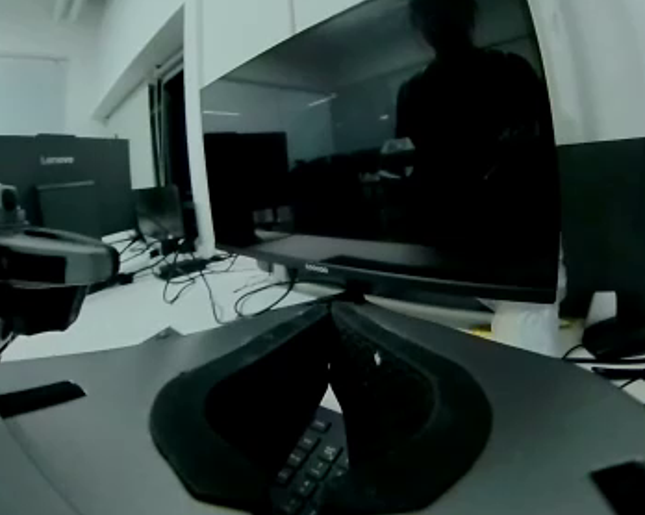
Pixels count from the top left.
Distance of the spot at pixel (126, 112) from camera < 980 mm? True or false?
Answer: False.
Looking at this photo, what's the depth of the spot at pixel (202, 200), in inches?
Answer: 39.1
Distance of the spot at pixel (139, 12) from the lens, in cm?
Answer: 109.4
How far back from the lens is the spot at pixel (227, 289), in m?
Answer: 0.671
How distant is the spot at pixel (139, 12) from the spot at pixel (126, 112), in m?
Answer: 0.922
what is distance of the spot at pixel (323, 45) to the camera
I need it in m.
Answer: 0.297
